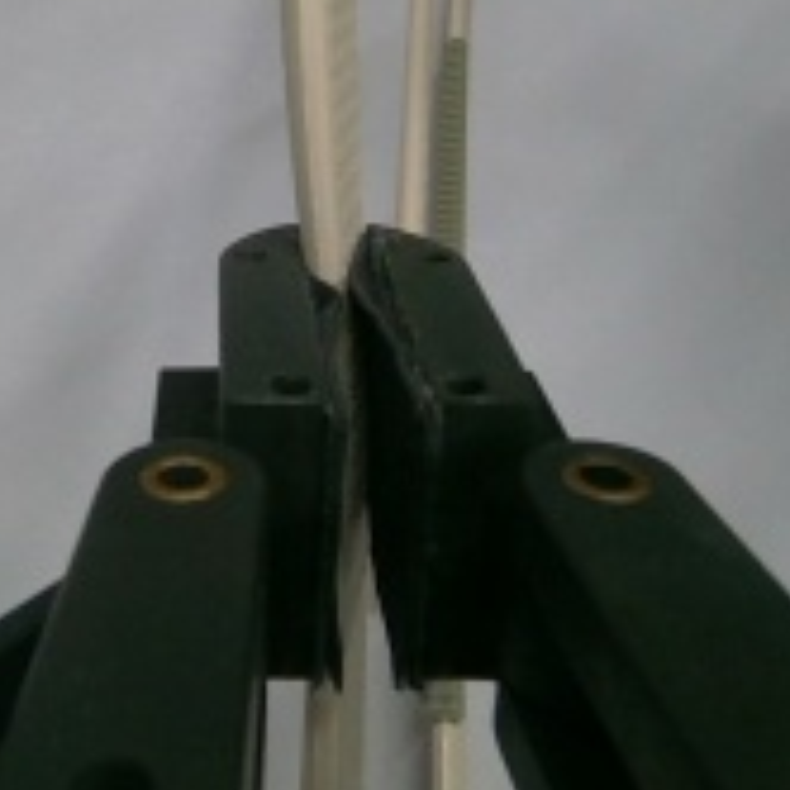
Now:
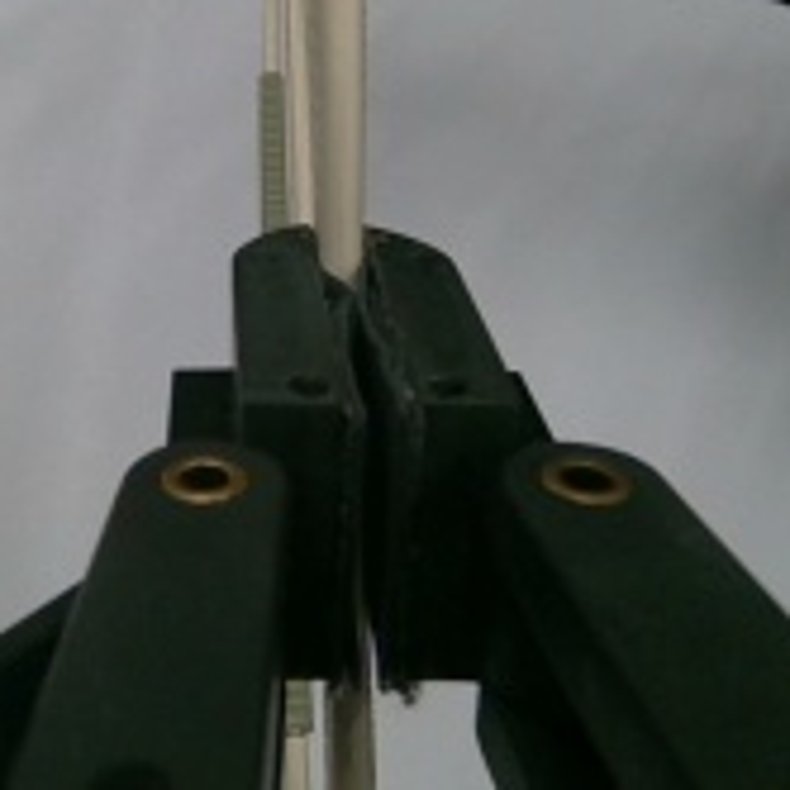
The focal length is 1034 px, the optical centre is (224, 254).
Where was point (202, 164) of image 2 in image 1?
out of view
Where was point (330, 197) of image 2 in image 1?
moved
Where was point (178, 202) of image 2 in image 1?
out of view
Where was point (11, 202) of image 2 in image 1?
out of view
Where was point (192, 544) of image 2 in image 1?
on the gripper
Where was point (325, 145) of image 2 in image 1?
moved
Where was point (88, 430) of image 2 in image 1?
hidden
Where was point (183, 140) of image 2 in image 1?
out of view
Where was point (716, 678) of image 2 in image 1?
on the gripper
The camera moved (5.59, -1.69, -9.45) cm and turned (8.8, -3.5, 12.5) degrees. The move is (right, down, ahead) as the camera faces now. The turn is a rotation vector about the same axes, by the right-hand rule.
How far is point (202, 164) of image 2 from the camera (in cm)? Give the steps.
Same point in image 1: out of view, so can't triangulate
Depth ≈ 36.8 cm
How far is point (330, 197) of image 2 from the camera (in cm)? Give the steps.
Same point in image 1: it moved, so can't triangulate
Depth ≈ 9.8 cm
